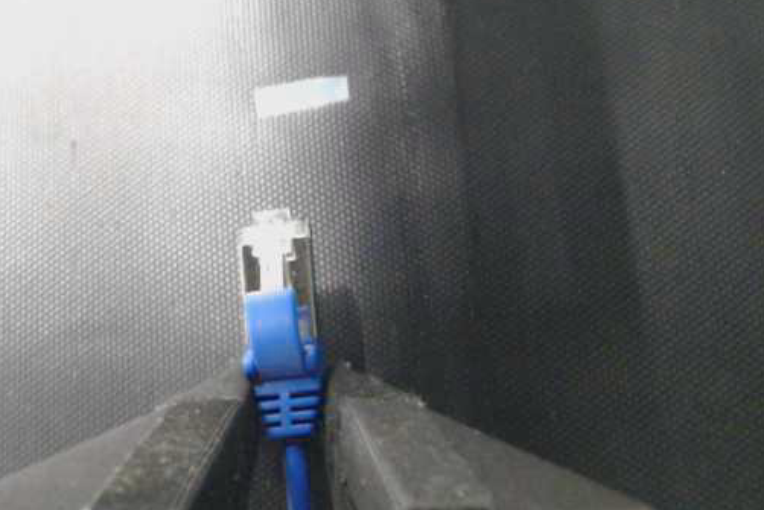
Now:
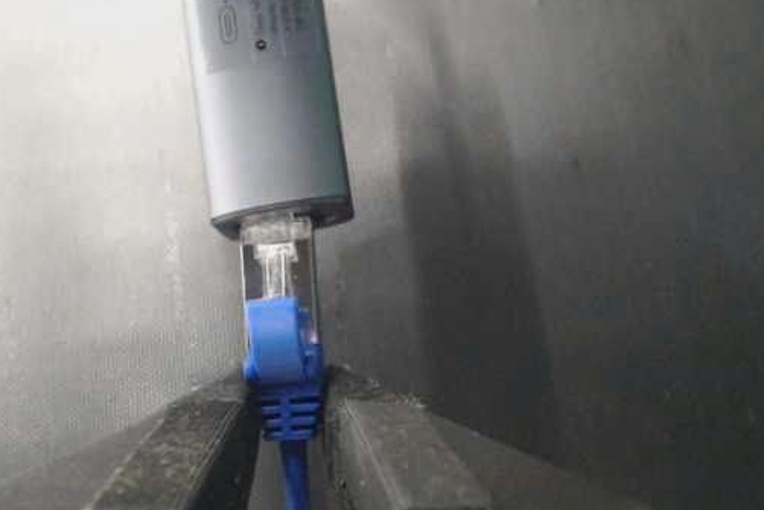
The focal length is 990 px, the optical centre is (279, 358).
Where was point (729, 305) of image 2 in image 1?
out of view
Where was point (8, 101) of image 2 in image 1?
out of view
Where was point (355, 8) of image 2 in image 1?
out of view
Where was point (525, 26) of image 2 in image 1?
out of view
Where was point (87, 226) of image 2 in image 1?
out of view
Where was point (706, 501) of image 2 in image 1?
out of view
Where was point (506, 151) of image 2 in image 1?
out of view
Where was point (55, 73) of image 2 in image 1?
out of view
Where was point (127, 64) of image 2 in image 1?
out of view
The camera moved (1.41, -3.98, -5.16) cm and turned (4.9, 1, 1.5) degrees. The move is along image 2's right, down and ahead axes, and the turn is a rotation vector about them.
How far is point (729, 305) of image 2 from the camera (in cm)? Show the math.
Same point in image 1: out of view, so can't triangulate
Estimated depth ~ 22.5 cm
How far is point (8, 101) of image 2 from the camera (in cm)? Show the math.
Same point in image 1: out of view, so can't triangulate
Estimated depth ~ 26.1 cm
